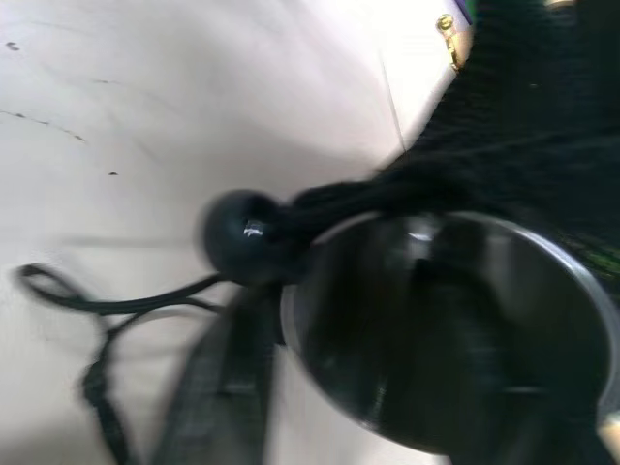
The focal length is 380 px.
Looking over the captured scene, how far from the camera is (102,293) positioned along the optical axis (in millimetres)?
94

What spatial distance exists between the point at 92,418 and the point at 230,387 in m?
0.044

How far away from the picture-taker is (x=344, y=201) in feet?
0.273

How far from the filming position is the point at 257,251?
7.9cm

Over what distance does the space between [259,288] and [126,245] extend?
0.043 metres

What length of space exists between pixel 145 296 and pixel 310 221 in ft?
0.166

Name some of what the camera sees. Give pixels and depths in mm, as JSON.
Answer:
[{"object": "metal cup", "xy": [456, 328], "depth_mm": 72}]

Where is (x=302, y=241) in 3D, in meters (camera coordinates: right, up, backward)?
(-0.001, -0.002, -0.082)

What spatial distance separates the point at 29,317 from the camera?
0.083 metres

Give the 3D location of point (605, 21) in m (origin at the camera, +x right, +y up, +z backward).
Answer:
(0.048, 0.034, -0.061)

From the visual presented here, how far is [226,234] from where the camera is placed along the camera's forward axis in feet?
0.258

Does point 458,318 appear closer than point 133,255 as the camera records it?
Yes

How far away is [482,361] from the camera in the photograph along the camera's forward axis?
6.6 centimetres

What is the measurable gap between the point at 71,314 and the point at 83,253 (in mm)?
15

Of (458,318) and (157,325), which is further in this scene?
(157,325)

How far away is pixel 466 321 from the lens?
72 mm

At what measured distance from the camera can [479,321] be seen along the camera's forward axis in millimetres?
72
